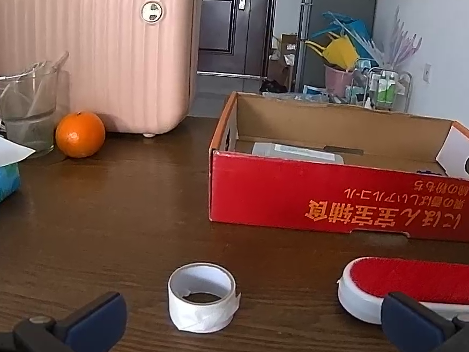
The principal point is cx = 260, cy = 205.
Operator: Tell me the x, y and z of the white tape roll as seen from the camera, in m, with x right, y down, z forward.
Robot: -0.034, 0.056, 0.271
